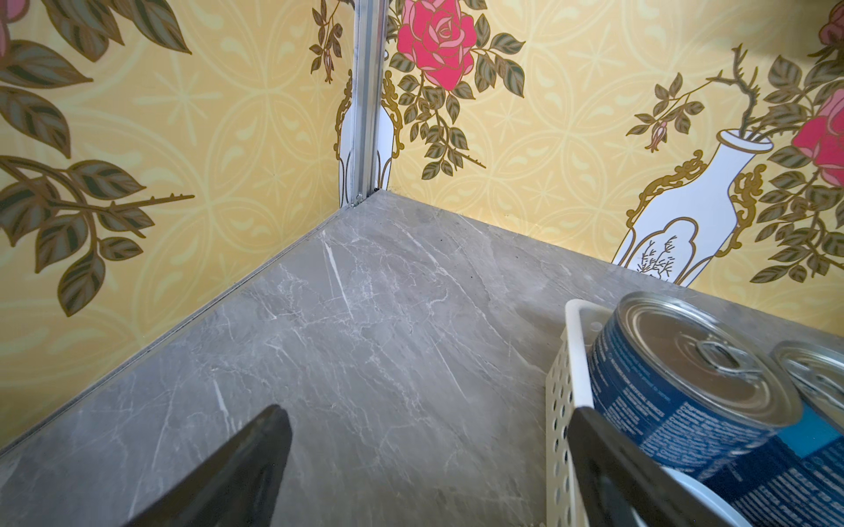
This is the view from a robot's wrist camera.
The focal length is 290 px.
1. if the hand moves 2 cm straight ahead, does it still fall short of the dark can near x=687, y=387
Yes
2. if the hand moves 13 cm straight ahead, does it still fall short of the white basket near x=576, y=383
No
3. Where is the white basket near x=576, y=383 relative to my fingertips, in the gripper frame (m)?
0.089 m to the right, 0.052 m down, 0.060 m forward
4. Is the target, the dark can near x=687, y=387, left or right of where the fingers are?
Right
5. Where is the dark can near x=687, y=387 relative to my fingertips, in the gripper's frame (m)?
0.128 m to the right, 0.030 m down, 0.038 m forward
